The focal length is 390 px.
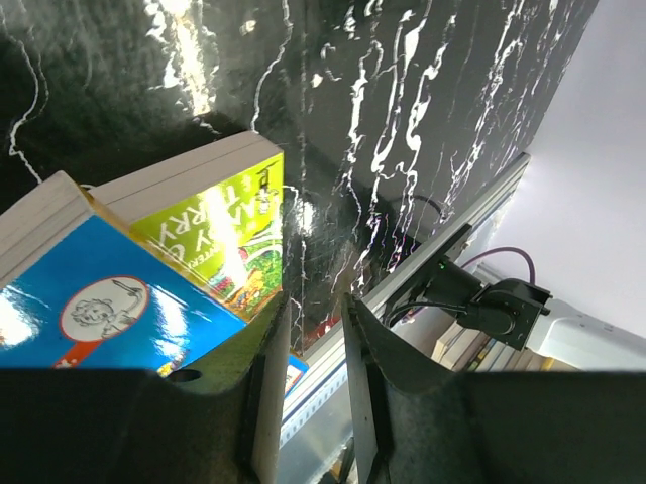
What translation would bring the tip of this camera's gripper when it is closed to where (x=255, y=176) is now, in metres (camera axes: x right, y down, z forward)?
(-0.025, -0.047, 0.007)

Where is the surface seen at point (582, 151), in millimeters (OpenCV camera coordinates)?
(406, -148, 612)

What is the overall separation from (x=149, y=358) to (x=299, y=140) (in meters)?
0.125

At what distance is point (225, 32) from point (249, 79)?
0.021m

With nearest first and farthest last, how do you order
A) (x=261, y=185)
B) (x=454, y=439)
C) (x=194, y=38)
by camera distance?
1. (x=454, y=439)
2. (x=194, y=38)
3. (x=261, y=185)

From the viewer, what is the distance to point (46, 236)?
88 mm

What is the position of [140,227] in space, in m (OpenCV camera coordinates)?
(-0.060, -0.006, 0.127)

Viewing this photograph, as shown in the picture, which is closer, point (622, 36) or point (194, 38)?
point (194, 38)

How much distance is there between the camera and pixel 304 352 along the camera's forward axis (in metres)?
0.370

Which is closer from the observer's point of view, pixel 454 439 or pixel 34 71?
pixel 454 439

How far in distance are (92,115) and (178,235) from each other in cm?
4.6

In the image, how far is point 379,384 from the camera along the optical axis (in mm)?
73

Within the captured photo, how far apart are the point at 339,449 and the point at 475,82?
2.414ft

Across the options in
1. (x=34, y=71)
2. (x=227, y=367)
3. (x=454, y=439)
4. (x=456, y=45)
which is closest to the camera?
(x=454, y=439)

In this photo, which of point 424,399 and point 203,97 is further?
point 203,97

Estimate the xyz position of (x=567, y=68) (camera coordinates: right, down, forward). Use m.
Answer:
(0.348, -0.255, 0.557)

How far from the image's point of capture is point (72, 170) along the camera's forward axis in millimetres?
126

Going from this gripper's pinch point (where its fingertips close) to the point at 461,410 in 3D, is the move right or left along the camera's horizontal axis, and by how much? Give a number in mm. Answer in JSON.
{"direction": "right", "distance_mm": 16}

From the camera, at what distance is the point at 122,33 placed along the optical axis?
0.116 meters

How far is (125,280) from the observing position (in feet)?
0.350

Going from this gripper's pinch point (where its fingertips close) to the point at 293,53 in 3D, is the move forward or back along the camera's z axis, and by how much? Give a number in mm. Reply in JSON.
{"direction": "forward", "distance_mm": 20}

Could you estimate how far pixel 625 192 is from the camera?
60.5cm

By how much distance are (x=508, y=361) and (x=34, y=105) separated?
0.880 m

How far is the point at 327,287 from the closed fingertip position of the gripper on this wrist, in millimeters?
181

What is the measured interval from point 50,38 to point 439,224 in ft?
1.430

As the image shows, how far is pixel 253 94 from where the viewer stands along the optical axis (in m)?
0.165

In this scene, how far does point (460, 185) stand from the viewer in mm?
459
